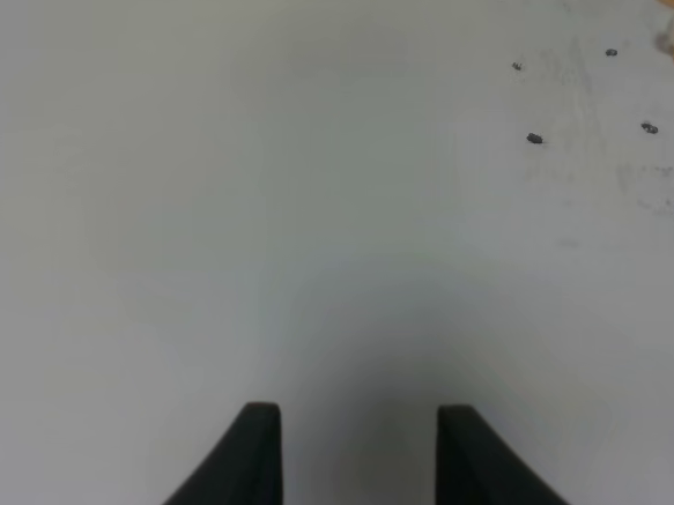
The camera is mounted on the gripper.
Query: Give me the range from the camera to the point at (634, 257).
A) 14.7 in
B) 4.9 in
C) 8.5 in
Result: A
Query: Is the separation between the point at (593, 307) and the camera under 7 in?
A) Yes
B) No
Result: B
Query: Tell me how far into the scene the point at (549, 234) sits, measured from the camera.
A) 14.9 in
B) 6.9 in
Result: A
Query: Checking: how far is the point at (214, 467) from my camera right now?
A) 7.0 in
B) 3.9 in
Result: B
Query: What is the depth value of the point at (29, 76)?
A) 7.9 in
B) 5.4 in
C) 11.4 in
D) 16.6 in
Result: D
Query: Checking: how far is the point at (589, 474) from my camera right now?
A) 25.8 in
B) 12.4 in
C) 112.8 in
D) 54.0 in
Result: B
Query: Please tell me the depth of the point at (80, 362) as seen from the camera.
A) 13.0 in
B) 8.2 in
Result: A
